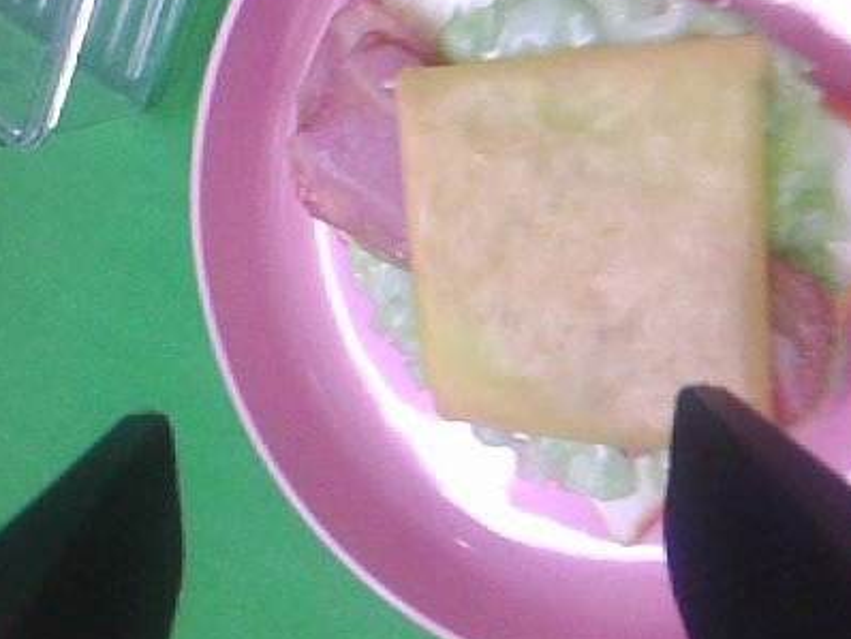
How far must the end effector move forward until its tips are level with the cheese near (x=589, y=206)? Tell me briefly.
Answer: About 11.3 cm, forward only.
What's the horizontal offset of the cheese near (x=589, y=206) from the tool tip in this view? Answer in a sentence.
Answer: My estimate is 4.3 cm right.
